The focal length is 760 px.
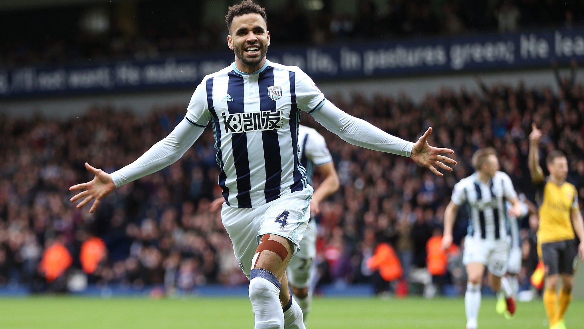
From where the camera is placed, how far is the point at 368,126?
17.4ft

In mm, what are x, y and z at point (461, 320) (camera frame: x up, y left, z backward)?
(-2269, -2460, -11016)

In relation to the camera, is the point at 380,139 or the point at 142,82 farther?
the point at 142,82

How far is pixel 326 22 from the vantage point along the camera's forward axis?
82.4 feet

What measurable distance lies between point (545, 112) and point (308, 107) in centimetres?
1279

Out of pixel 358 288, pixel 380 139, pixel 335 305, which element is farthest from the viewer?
pixel 358 288

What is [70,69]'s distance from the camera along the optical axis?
93.1 ft

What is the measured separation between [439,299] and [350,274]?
284cm

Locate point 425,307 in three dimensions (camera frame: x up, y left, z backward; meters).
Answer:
(-2.68, -2.50, -14.20)

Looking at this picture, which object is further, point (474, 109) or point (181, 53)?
point (181, 53)

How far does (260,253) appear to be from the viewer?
197 inches

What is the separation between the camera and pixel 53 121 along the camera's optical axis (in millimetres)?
28734

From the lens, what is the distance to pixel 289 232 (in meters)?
5.14

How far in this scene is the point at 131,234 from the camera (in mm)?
23188

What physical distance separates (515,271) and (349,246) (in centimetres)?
622

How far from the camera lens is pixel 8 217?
82.5ft

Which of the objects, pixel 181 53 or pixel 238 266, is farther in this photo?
pixel 181 53

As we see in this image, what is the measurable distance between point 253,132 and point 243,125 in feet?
0.27

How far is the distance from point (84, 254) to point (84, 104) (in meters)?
8.48

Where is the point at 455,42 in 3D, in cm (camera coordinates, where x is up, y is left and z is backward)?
(352, -472, -2189)

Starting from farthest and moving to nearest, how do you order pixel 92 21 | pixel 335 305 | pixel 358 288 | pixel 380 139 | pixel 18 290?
1. pixel 92 21
2. pixel 18 290
3. pixel 358 288
4. pixel 335 305
5. pixel 380 139

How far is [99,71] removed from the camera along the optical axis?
1101 inches

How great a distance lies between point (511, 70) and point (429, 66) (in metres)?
2.43
